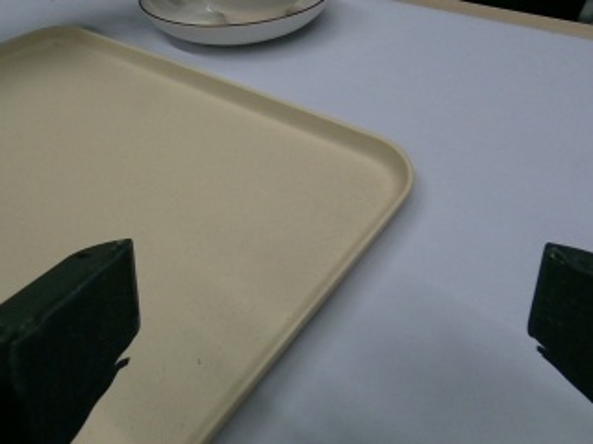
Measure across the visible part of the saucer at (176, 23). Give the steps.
Real span ≈ 13.0 cm
Edge pixels: (154, 23), (306, 23)
Apparent span = 306 − 154 = 152 px
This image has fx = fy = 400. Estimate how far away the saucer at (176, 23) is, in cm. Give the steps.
Depth = focal length × real span / apparent span = 400 × 13.0 / 152 = 34.2 cm
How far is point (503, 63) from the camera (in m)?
0.314
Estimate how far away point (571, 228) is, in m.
0.203
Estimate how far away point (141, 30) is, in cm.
38.9
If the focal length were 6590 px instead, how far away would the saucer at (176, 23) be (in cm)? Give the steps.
Depth = focal length × real span / apparent span = 6590 × 13.0 / 152 = 563.6 cm
